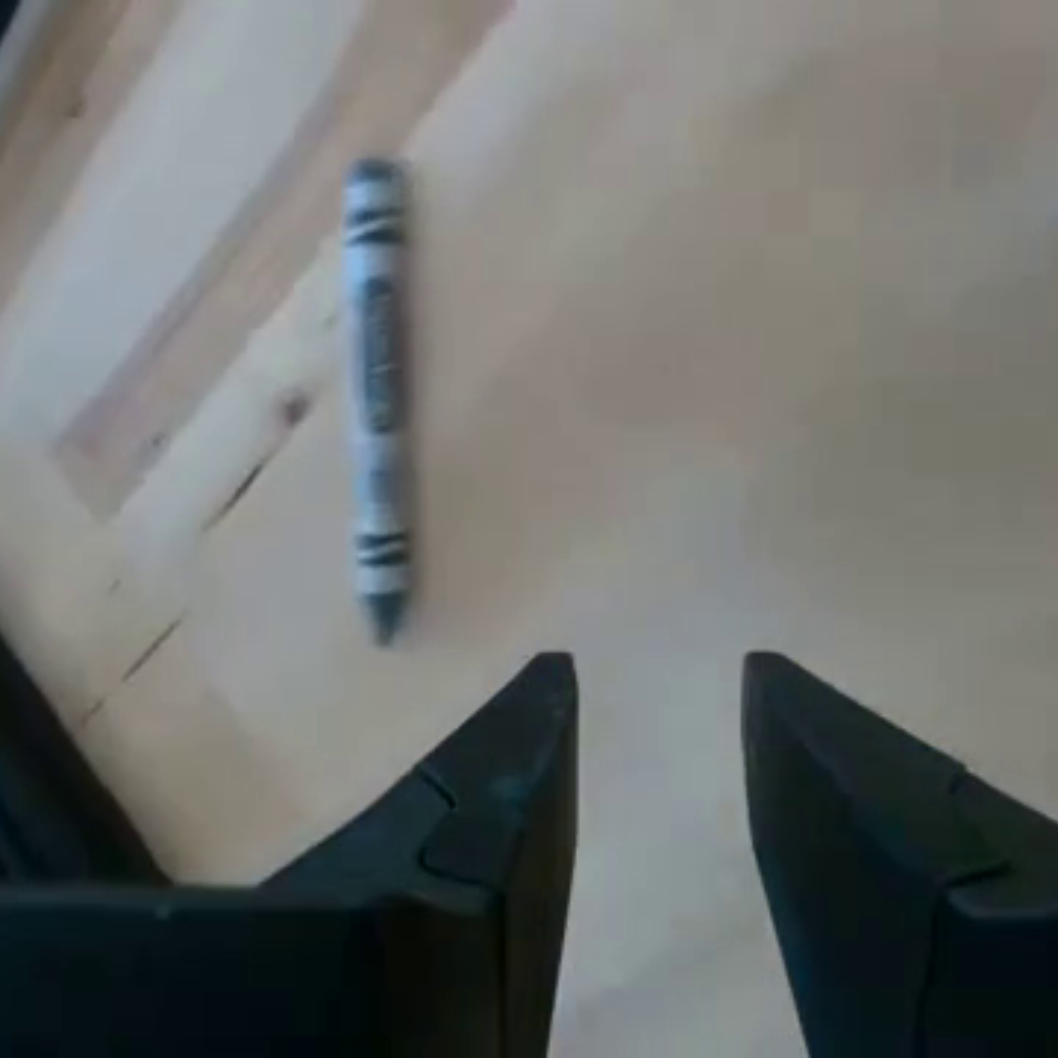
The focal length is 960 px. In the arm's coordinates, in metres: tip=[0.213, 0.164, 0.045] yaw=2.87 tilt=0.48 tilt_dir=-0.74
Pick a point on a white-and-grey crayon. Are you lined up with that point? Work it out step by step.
White-and-grey crayon: pixel (377, 180)
Spot straight below the gripper: (785, 607)
Gap right in the image ≈ -0.075 m
Gap up in the image ≈ 0.075 m
Image right, in the arm's axes = (cos(yaw), sin(yaw)) = (cos(2.87), sin(2.87)) = (-0.963, 0.268)
Image up, in the arm's axes = (-sin(yaw), cos(yaw)) = (-0.268, -0.963)
Move = gap right × image right + gap up × image up = -0.075 × (-0.963, 0.268) + 0.075 × (-0.268, -0.963) = (0.052, -0.092) m
Target = tip + move = (0.213, 0.164) + (0.052, -0.092) = (0.265, 0.072) m
Distance to move = √(0.052² + (-0.092)²) = 0.106 m
Lined up (within 0.02 m)? 0.106 ≥ 0.02, so no
